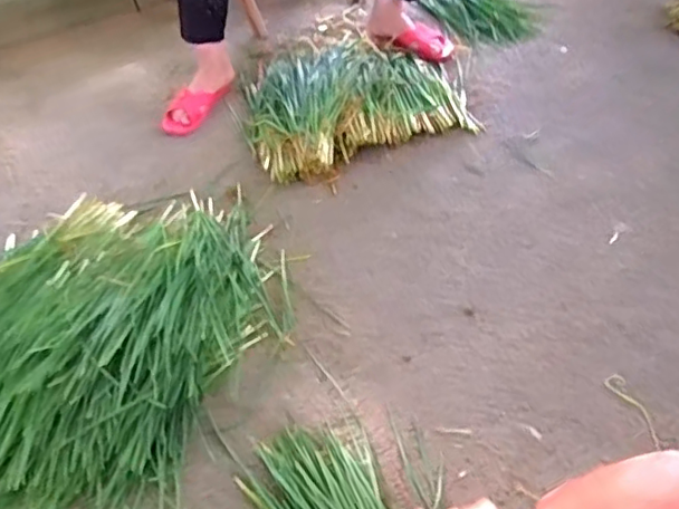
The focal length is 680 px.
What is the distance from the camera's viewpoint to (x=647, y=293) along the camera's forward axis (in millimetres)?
1125

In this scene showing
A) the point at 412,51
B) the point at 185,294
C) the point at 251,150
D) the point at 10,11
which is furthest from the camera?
the point at 10,11

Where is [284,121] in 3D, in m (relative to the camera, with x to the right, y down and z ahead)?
(-0.117, -0.284, 1.448)

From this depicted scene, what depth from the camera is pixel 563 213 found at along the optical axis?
126.1cm

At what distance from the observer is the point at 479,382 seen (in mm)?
1023

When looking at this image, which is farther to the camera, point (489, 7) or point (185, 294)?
point (489, 7)

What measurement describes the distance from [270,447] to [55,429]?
1.020 ft

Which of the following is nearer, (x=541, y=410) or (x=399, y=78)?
(x=541, y=410)

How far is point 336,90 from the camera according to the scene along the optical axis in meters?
1.48

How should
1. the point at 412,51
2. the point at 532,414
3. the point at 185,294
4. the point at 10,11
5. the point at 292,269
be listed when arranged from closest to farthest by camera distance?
the point at 532,414 < the point at 185,294 < the point at 292,269 < the point at 412,51 < the point at 10,11

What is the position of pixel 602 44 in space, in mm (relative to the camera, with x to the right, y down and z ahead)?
(635, -508, 1645)

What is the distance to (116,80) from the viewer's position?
1.77 m

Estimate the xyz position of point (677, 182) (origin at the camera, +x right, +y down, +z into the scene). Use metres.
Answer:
(0.639, -0.136, 1.289)

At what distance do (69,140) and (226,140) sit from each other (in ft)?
1.23

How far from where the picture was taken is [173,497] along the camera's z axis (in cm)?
93.0

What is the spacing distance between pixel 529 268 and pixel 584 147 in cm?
37.3

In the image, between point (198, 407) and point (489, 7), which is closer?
point (198, 407)

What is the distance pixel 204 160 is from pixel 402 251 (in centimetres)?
51.4

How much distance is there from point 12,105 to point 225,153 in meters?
0.64

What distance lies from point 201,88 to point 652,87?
1.04 m

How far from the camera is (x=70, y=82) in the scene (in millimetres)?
1776

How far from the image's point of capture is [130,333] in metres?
1.02

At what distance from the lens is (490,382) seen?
3.353ft
